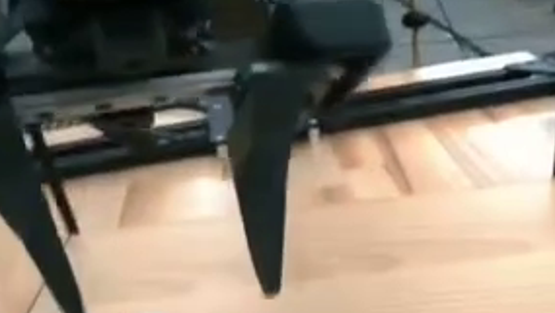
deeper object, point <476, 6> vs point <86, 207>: Point <476, 6>
